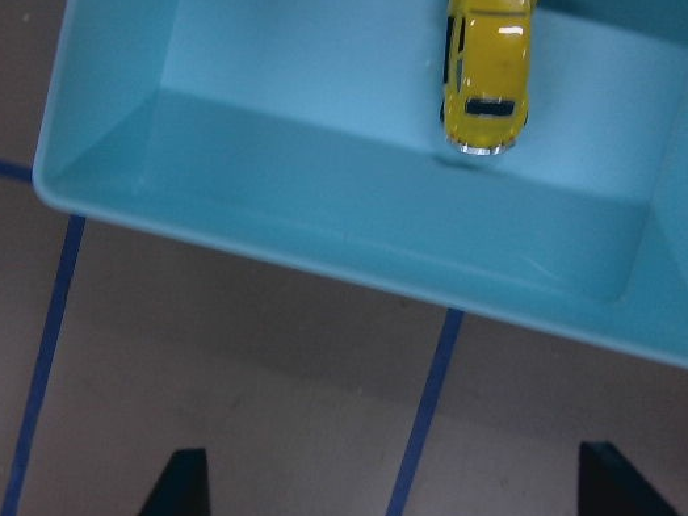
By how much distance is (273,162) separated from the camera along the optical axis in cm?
36.5

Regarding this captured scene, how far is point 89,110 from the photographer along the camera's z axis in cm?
30.2

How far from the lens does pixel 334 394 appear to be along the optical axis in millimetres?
384

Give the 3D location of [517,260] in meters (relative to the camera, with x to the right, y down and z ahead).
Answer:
(0.105, 0.002, 0.367)

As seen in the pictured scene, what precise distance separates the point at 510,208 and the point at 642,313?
0.095 metres

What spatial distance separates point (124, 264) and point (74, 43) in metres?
0.146

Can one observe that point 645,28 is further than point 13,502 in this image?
No

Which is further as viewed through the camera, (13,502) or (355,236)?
(13,502)

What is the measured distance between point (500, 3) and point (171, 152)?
207 mm

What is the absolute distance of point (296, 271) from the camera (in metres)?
0.373

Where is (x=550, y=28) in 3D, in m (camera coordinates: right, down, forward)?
(0.121, -0.134, 0.348)

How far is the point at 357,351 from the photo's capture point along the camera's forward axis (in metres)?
0.379

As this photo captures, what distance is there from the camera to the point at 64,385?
39.0 centimetres

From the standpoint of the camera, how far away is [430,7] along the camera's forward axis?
349mm

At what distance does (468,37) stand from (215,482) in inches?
12.19

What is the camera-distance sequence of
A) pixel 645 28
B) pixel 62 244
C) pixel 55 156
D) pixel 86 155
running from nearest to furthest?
pixel 55 156 → pixel 86 155 → pixel 645 28 → pixel 62 244

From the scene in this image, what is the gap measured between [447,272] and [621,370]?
126 mm

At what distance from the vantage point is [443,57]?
35.3cm

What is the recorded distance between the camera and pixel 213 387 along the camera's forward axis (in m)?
0.386

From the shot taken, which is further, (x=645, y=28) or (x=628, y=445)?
(x=628, y=445)

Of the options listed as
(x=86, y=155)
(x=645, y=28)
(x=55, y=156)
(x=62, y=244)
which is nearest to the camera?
(x=55, y=156)

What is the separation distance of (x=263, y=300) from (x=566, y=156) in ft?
0.664

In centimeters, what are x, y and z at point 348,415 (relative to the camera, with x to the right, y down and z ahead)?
(0.3, 9.9, 38.5)
